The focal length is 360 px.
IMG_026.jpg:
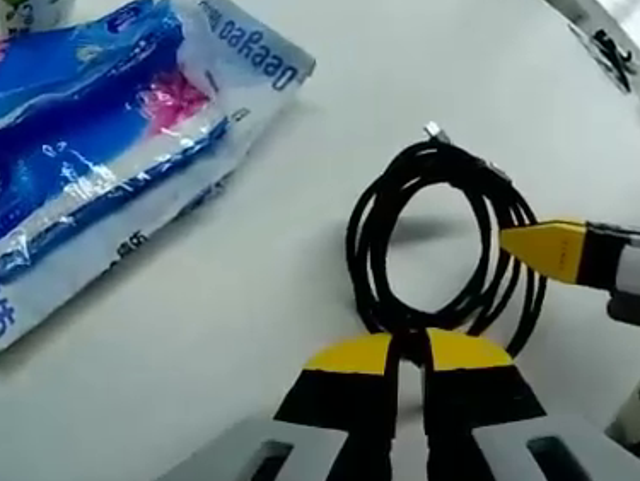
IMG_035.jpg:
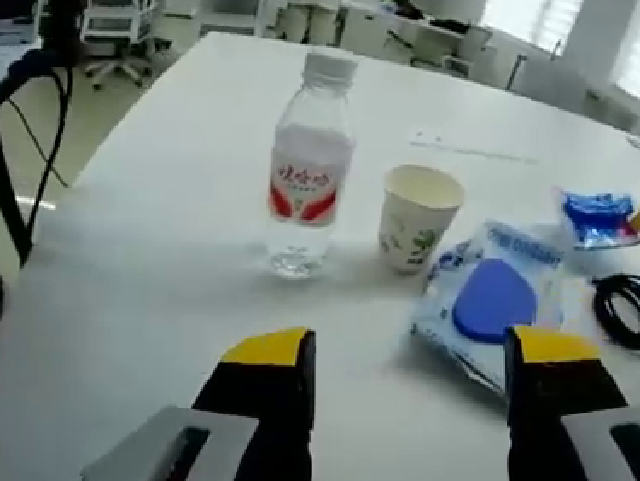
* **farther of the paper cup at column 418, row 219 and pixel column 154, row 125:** pixel column 154, row 125
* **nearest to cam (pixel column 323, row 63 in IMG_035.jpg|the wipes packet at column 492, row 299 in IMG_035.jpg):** pixel column 323, row 63 in IMG_035.jpg
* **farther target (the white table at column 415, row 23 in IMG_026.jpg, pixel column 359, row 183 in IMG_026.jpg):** the white table at column 415, row 23 in IMG_026.jpg
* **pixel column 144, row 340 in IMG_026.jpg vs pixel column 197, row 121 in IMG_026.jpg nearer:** pixel column 144, row 340 in IMG_026.jpg
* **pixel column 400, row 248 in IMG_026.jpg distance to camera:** 19.1 centimetres
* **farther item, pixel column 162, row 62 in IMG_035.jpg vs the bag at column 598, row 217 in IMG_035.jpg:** pixel column 162, row 62 in IMG_035.jpg
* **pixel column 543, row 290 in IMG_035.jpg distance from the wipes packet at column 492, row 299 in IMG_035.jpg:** 6.8 centimetres
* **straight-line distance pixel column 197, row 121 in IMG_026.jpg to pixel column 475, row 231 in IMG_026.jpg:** 17.8 centimetres
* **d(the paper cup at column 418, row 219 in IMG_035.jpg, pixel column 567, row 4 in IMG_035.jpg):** 387.5 centimetres
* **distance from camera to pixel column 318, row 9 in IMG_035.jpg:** 239.4 centimetres
